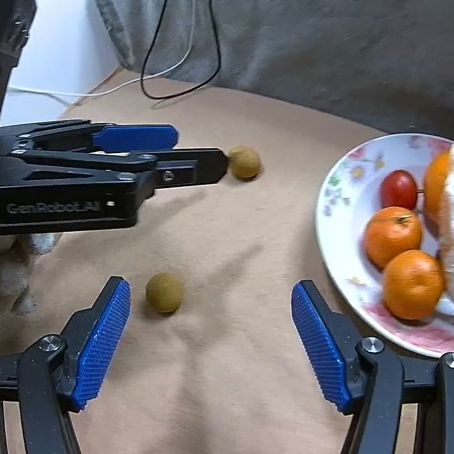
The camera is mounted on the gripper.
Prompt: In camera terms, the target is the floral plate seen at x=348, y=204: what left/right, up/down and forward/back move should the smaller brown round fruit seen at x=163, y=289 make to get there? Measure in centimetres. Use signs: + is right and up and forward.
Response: 12.5, 5.5, 0.6

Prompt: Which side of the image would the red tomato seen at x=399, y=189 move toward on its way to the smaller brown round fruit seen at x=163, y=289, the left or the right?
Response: left

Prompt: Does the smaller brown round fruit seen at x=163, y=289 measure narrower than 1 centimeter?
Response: No

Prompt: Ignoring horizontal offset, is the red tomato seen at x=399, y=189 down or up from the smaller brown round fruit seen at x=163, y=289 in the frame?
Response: up

